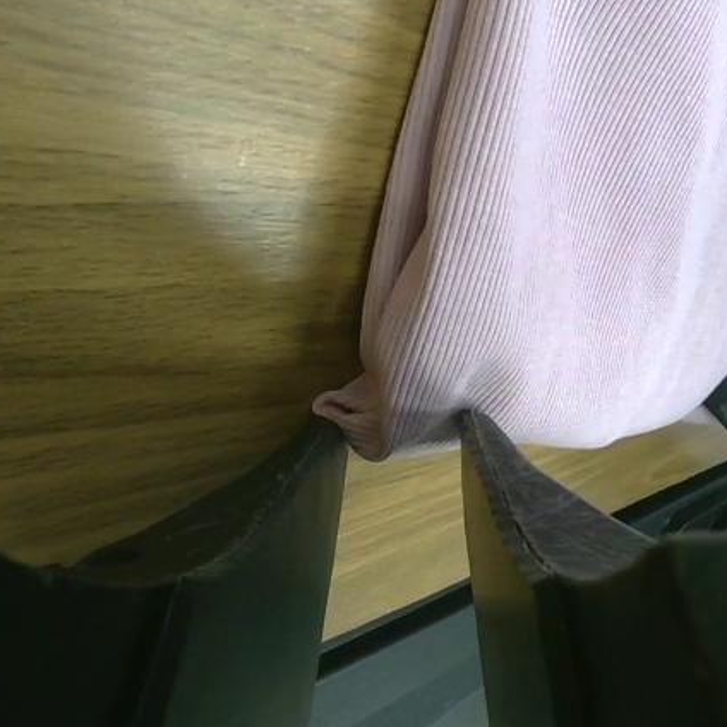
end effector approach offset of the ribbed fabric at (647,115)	50 millimetres.
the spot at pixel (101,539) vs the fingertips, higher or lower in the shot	Lower.
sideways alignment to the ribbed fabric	Right 54 millimetres.
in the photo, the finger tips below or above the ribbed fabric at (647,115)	Below.
